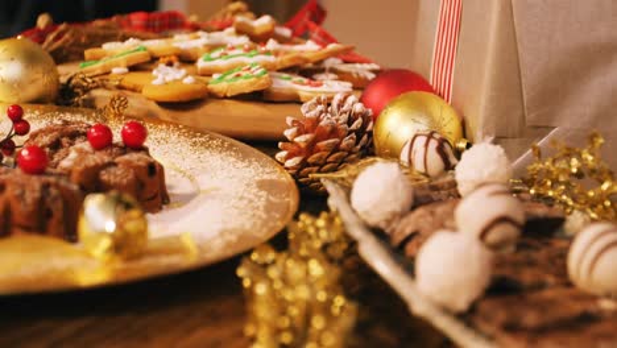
(1) Ignore everything else; how wide is the pine cone at pixel column 326, row 137?
1) 14 centimetres
2) 6 centimetres
Solution: 2)
(2) longest dimension the gold christmas bauble at pixel column 414, row 121
1) 2 centimetres
2) 1 centimetre
3) 3 centimetres
4) 6 centimetres
Solution: 4)
